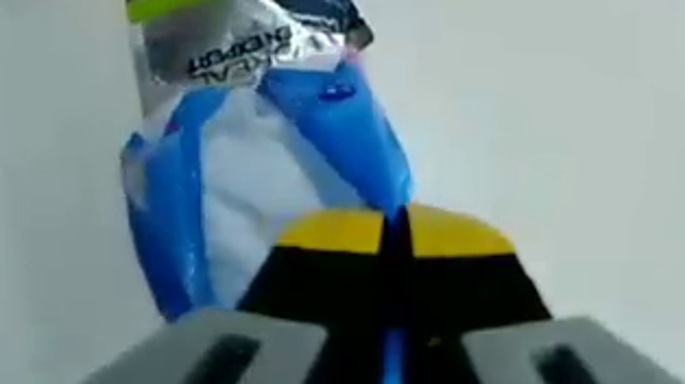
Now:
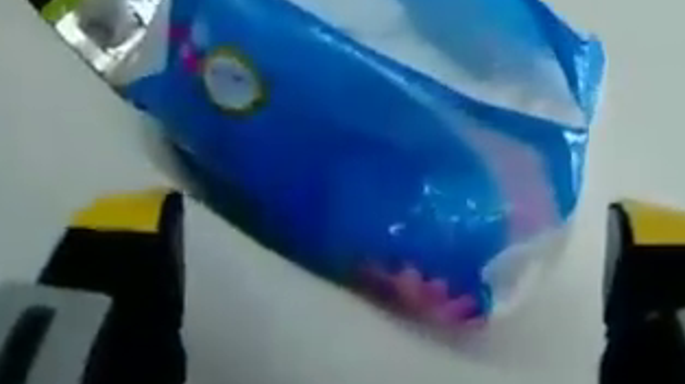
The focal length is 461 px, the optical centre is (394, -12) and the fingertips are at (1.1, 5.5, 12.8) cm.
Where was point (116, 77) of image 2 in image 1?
[150, 103]
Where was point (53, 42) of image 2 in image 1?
[124, 33]
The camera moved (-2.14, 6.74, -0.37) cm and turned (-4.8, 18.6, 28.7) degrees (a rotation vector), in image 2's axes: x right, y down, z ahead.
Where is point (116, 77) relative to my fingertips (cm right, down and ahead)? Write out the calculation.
Same point in image 1: (150, 103)
Lens distortion: too large to triangulate
Depth ≈ 15.9 cm
Right of the camera ≈ -11.2 cm
Down from the camera ≈ 3.6 cm
Offset = (right, down, depth) - fingertips = (-11.2, 3.6, 15.9) - (1.1, 5.5, 12.8) = (-12.3, -1.9, 3.1) cm
Between the fingers? no
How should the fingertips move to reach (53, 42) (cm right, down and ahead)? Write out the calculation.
Same point in image 1: (124, 33)
Lens distortion: too large to triangulate
Depth ≈ 16.7 cm
Right of the camera ≈ -15.6 cm
Down from the camera ≈ 2.5 cm
Offset = (right, down, depth) - fingertips = (-15.6, 2.5, 16.7) - (1.1, 5.5, 12.8) = (-16.7, -3.0, 3.9) cm
Between the fingers? no
